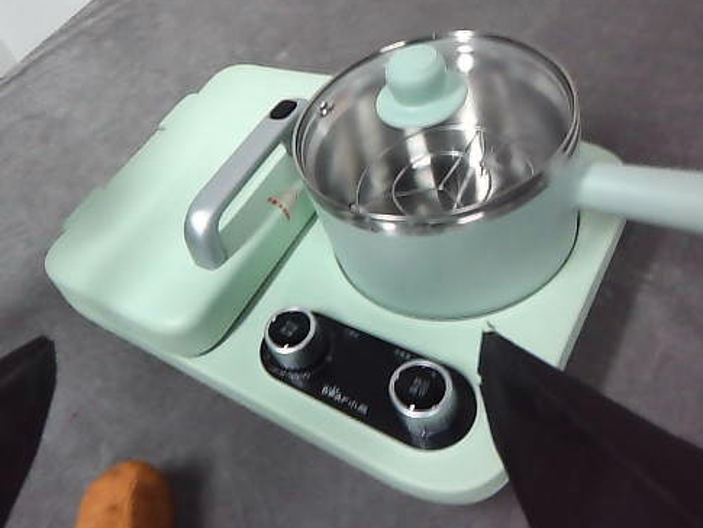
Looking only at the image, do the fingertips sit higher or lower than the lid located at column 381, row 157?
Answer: The fingertips are lower in the image.
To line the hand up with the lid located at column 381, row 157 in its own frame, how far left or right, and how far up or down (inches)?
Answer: You'd move 2.8 inches right and 1.9 inches down.
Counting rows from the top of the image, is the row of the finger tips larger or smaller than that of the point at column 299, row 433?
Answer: The row number is smaller for the finger tips.
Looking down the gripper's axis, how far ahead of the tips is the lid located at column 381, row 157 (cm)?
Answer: 28.0 centimeters ahead.
